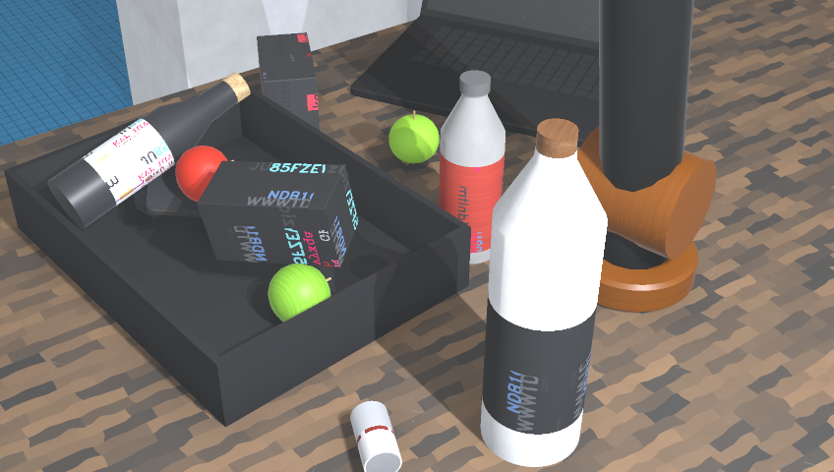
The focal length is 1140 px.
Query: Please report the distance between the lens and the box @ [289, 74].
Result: roughly 1374 millimetres
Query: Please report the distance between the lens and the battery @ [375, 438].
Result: roughly 962 millimetres
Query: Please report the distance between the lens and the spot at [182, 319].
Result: roughly 1128 millimetres
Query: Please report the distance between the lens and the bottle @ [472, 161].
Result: roughly 1129 millimetres
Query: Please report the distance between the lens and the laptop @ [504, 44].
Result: roughly 1582 millimetres
